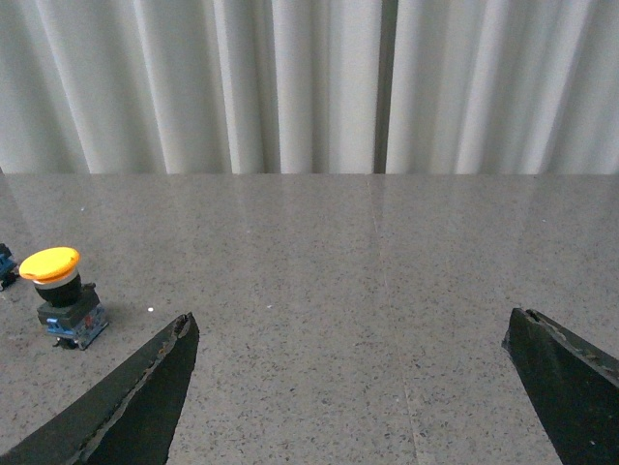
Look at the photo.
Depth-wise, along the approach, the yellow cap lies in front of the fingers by 15.3 cm.
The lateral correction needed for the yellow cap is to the left.
